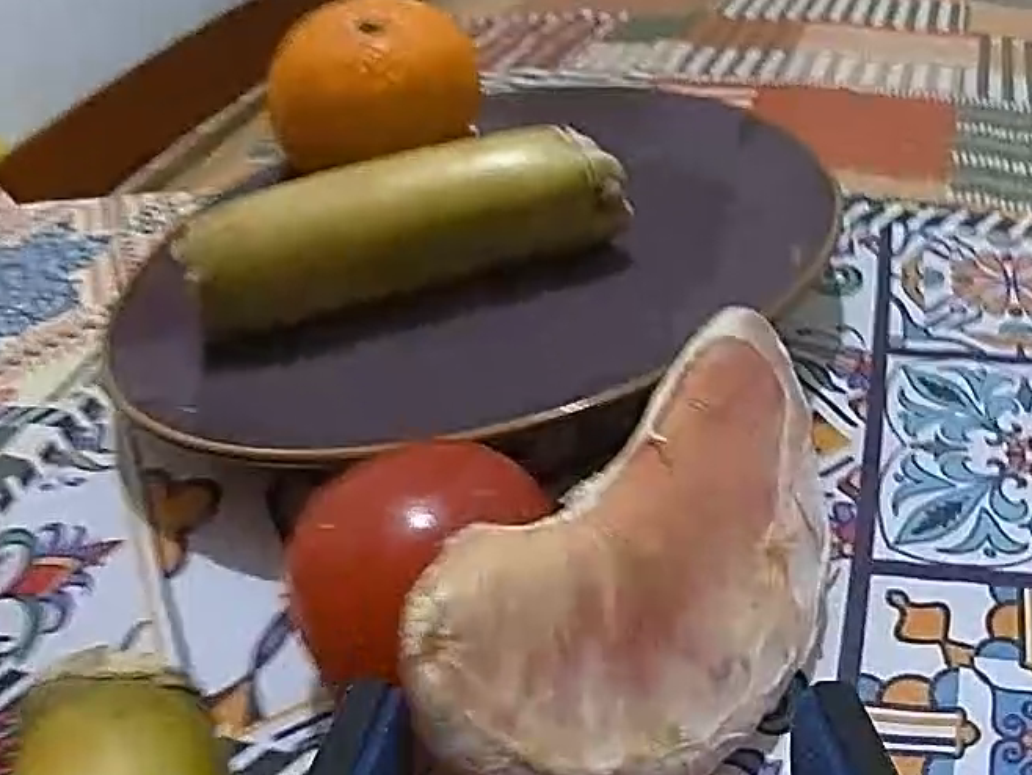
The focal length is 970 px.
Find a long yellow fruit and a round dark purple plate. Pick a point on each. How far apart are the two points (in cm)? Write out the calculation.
Long yellow fruit: pixel (408, 221), depth ≈ 22.8 cm
Round dark purple plate: pixel (731, 200), depth ≈ 24.9 cm
Difference in the image plane ≈ 8.2 cm
Depth difference = 24.9 - 22.8 = 2.1 cm
Straight-line distance = sqrt(difference in the image plane^2 + depth difference^2) = sqrt(8.2^2 + 2.1^2) = 8.5 cm
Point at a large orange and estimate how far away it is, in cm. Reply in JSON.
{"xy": [383, 72], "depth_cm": 25.8}
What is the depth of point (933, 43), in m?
0.90
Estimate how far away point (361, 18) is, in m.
0.26
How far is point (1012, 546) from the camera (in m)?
0.17
